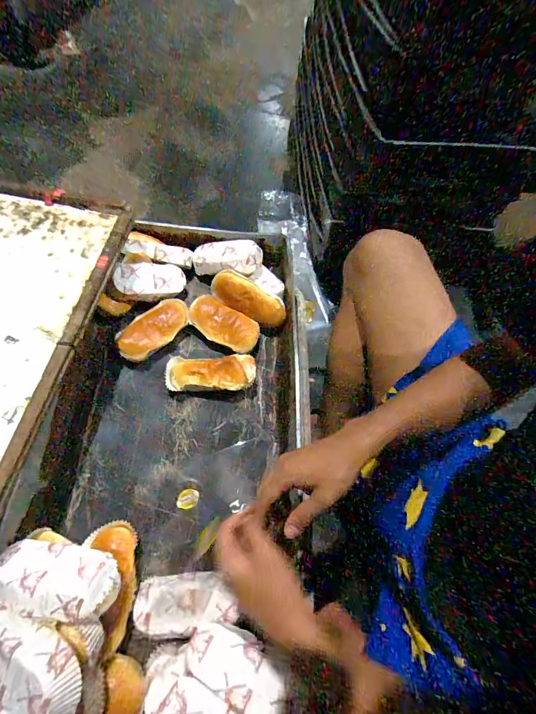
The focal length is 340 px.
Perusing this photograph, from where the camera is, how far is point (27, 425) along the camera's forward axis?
0.402 m

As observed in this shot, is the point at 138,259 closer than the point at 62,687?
No

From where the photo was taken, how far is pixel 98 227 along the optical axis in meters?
0.538

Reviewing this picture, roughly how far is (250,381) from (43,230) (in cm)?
41.8

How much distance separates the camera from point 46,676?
0.294m

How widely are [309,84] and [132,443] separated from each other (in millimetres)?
740

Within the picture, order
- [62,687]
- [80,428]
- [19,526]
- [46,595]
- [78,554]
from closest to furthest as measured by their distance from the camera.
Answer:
1. [62,687]
2. [46,595]
3. [78,554]
4. [19,526]
5. [80,428]

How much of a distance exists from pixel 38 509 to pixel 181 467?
0.202m

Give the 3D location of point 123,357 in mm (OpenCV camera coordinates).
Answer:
(-255, 1, 569)

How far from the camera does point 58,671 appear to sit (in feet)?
0.982

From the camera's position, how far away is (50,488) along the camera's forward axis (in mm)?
457

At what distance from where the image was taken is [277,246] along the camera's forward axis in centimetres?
69.0

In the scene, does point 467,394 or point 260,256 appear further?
point 260,256

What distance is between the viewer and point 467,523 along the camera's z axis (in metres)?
0.414

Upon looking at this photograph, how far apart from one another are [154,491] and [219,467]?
10.6 centimetres

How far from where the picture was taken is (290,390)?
0.601 meters

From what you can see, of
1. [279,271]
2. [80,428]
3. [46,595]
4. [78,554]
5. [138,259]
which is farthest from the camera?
[279,271]

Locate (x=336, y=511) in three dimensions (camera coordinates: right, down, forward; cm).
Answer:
(8.6, 20.0, 45.2)

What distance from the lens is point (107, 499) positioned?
48.4cm

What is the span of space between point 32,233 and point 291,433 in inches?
21.12

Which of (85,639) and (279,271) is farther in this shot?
(279,271)

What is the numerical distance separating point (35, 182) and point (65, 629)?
0.625 meters

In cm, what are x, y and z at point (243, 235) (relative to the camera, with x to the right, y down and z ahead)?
(-5.3, -24.3, 67.2)
